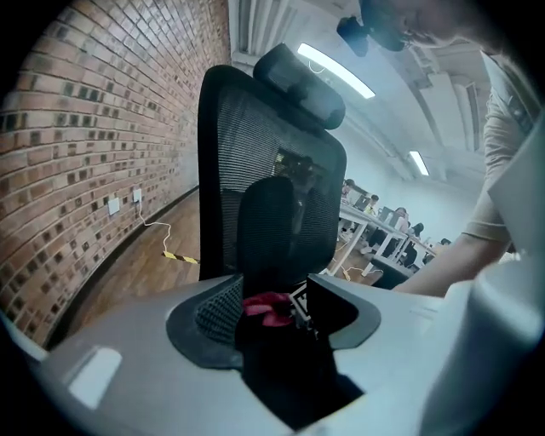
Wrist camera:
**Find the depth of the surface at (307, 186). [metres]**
0.329

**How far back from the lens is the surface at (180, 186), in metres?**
1.515

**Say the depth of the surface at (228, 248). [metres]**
0.210

